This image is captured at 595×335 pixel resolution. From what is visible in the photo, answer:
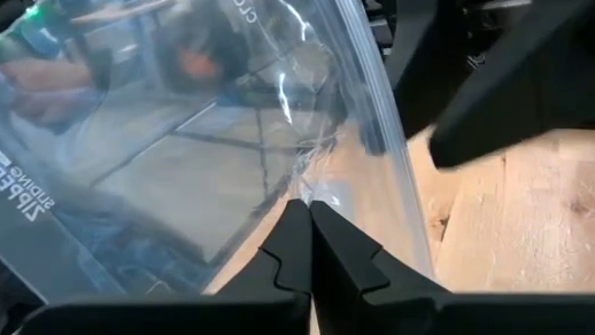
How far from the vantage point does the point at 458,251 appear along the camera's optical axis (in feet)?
1.110

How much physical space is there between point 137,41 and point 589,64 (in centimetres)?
12.9

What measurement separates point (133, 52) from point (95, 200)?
4.3 cm

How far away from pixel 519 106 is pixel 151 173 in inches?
4.09

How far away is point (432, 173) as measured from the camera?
0.436 metres

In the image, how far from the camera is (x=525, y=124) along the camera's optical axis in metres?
0.110

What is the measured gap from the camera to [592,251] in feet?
1.037

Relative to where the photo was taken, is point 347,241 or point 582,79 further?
point 582,79

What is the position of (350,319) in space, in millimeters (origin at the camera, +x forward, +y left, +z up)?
(66, -9, -26)

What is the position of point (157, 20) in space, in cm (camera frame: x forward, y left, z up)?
(10.3, 4.0, 4.3)

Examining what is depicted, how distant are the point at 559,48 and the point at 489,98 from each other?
0.023 metres

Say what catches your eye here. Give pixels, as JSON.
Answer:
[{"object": "clear zipper bag", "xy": [170, 126]}]

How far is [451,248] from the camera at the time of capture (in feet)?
1.122

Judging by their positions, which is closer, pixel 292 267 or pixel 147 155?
pixel 292 267

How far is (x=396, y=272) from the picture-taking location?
6.6 cm

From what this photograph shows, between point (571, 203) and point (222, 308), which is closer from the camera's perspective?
point (222, 308)

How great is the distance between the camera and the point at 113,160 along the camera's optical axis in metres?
0.098

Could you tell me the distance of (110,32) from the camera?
0.330 feet
